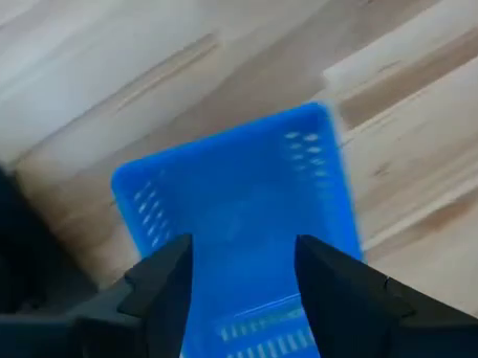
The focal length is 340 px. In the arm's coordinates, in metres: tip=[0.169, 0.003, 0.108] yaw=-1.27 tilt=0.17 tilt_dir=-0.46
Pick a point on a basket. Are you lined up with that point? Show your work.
Basket: pixel (243, 188)
Going straight down, the gripper lands at: (214, 179)
Error right in the picture: about 0.020 m
Error up in the picture: about -0.007 m
Picture right, in the arm's axes = (cos(yaw), sin(yaw)) = (cos(-1.27), sin(-1.27)) = (0.296, -0.955)
Picture up, in the arm's axes = (-sin(yaw), cos(yaw)) = (0.955, 0.296)
Move = error right * picture right + error up * picture up = 0.020 * (0.296, -0.955) + (-0.007) * (0.955, 0.296) = (-0.001, -0.021) m
New position = tip + move = (0.169, 0.003) + (-0.001, -0.021) = (0.168, -0.018) m
Length of the move = sqrt((-0.001)^2 + (-0.021)^2) = 0.021 m
Lined up (within 0.02 m)? 0.021 >= 0.02, so no
